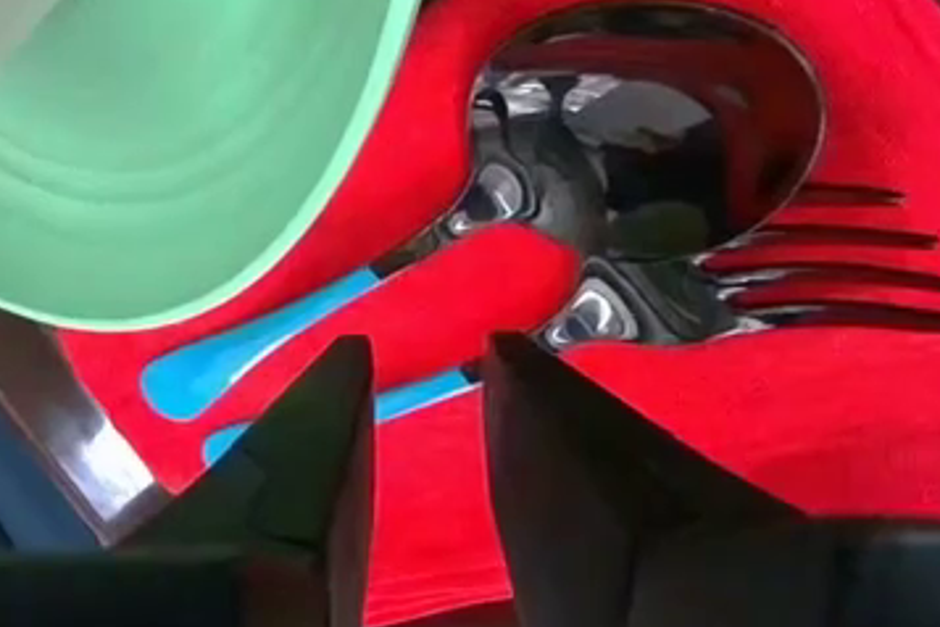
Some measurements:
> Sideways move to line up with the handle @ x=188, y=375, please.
5 centimeters left.
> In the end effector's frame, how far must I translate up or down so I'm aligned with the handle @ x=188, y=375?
6 centimeters down.
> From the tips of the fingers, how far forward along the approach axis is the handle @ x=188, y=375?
Around 11 centimeters.
